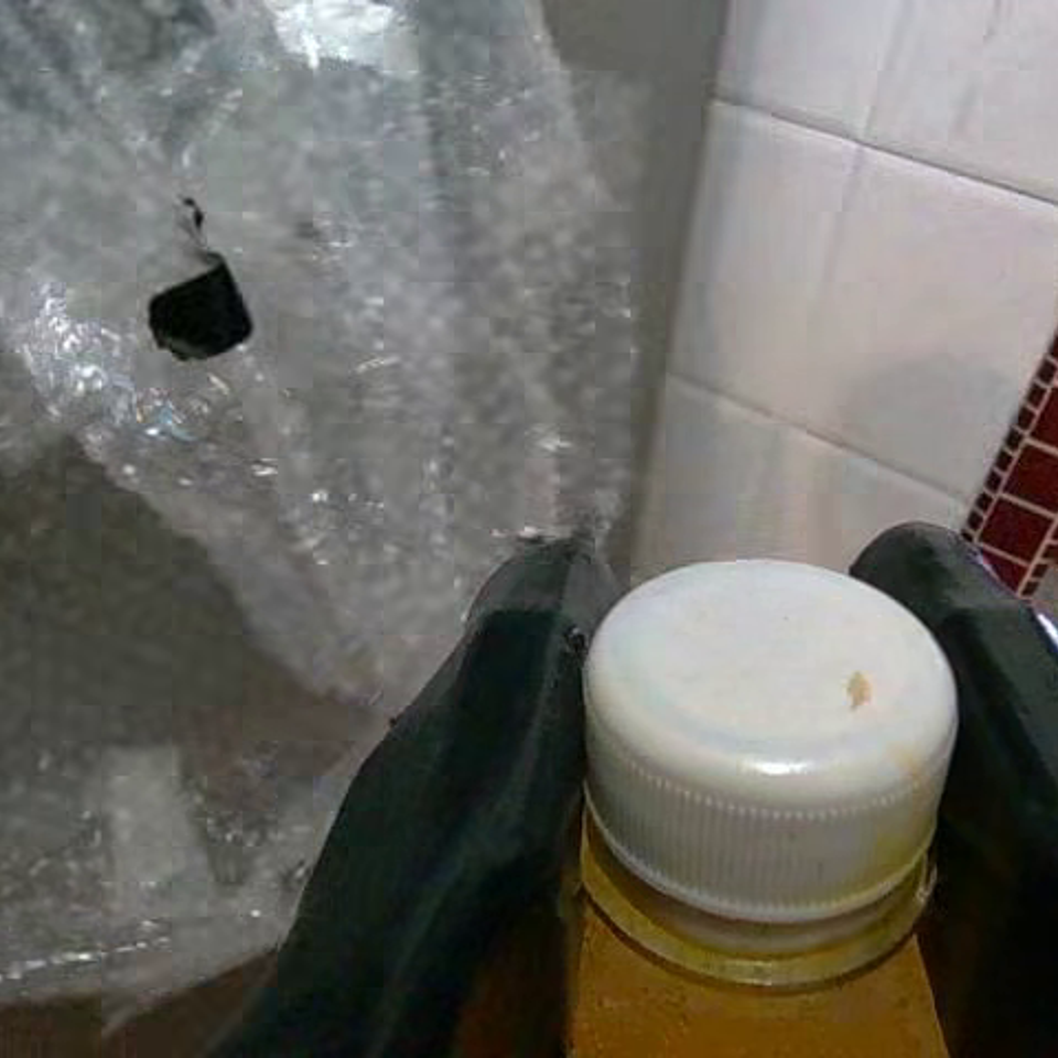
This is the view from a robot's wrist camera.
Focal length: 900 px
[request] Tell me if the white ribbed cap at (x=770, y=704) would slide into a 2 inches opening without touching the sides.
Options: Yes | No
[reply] Yes
